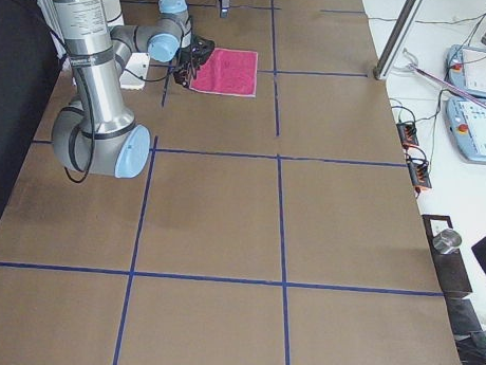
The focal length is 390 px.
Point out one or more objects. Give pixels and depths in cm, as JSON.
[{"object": "grabber stick with claw", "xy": [415, 68], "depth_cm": 162.8}, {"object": "aluminium frame post", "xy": [414, 7], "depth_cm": 119.3}, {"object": "metal cup", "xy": [446, 241], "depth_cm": 108.6}]
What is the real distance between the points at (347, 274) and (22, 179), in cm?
97.4
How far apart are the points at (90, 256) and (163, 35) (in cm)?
62.6
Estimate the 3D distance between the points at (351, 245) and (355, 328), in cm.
21.6
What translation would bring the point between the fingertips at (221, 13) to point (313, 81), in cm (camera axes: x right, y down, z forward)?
33.8, 26.9, -3.8
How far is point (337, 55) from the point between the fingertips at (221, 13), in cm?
48.1
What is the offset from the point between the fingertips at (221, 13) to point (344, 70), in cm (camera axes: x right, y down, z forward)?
46.8, 21.8, -0.4
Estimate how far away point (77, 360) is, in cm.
90.7
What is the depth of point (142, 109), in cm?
135.1
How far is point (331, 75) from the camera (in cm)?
145.5
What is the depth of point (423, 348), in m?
0.919
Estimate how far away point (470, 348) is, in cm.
100.0
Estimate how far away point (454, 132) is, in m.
1.400
